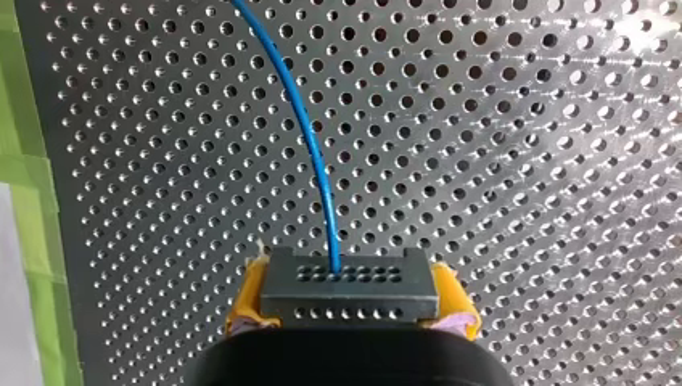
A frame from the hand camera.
The distance separating the spot at <626, 166> and the perforated table near <521, 161> is roughly 63 millimetres.
The distance from the camera to the perforated table near <521, 161> comes out to 316 millimetres.
The camera depth at the spot at <599, 49> is 284 millimetres.
The real-world distance between the spot at <443, 108> and the spot at <412, 156> is approximately 37 millimetres.
The range from the camera to the spot at <639, 78> is 286 millimetres.
